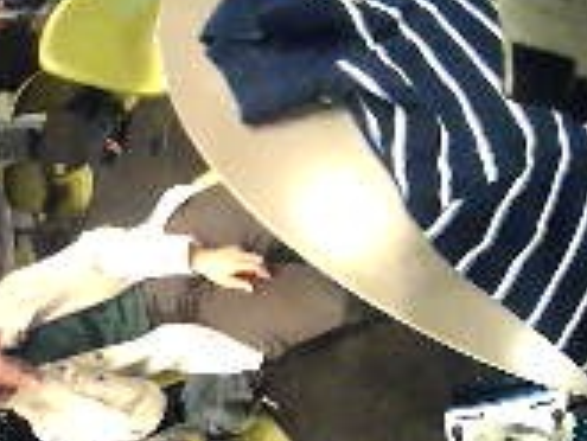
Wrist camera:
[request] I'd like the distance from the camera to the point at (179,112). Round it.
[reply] Approximately 29cm.
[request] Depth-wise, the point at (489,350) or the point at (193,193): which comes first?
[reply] The point at (489,350).
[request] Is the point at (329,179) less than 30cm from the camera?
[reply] Yes.
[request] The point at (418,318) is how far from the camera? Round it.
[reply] Approximately 17cm.
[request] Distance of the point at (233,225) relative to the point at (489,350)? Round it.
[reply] Approximately 51cm.
